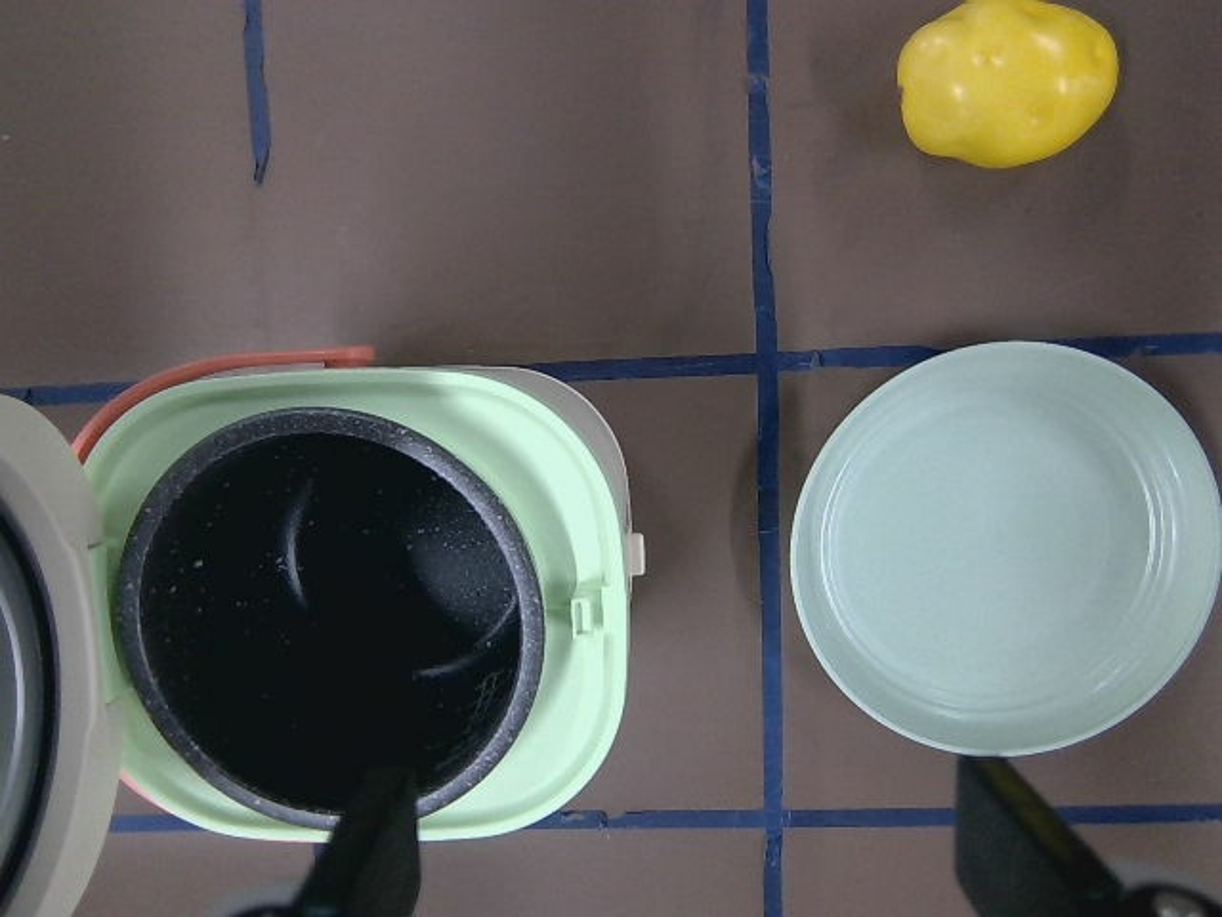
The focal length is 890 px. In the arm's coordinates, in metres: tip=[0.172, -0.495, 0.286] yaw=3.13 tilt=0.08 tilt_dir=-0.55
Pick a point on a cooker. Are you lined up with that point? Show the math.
Cooker: at (363, 612)
Spot straight below the gripper: (678, 529)
Gap right in the picture ≈ -0.137 m
Gap up in the picture ≈ -0.023 m
Picture right, in the arm's axes = (cos(yaw), sin(yaw)) = (cos(3.13), sin(3.13)) = (-1.000, 0.012)
Picture up, in the arm's axes = (-sin(yaw), cos(yaw)) = (-0.012, -1.000)
Move = gap right × picture right + gap up × picture up = -0.137 × (-1.000, 0.012) + (-0.023) × (-0.012, -1.000) = (0.137, 0.021) m
New position = tip + move = (0.172, -0.495) + (0.137, 0.021) = (0.309, -0.474) m
Length of the move = √(0.137² + 0.021²) = 0.139 m
Lined up (within 0.02 m)? 0.139 ≥ 0.02, so no
